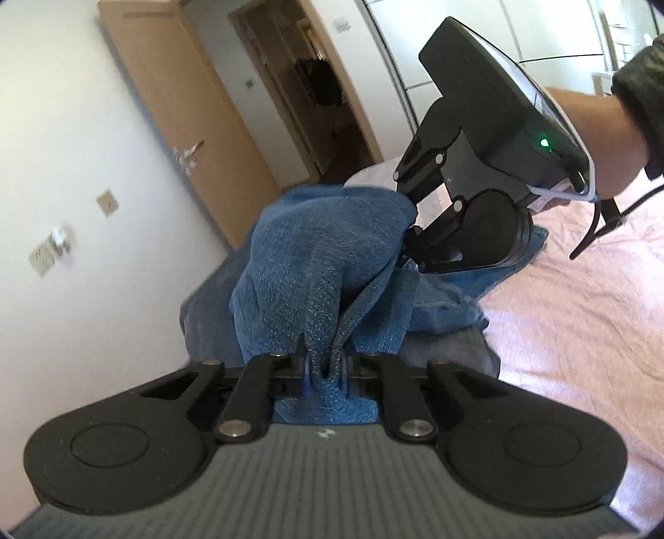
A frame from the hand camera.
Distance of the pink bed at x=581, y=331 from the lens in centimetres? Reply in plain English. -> Approximately 36 cm.
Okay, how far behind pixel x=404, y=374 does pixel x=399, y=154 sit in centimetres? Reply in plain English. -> That's about 177 cm.
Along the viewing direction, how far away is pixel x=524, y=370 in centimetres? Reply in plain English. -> Maybe 38 cm.
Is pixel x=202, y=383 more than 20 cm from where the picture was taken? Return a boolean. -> false
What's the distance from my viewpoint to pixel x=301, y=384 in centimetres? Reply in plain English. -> Looks like 10 cm.
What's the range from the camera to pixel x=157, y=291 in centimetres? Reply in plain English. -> Roughly 113 cm.
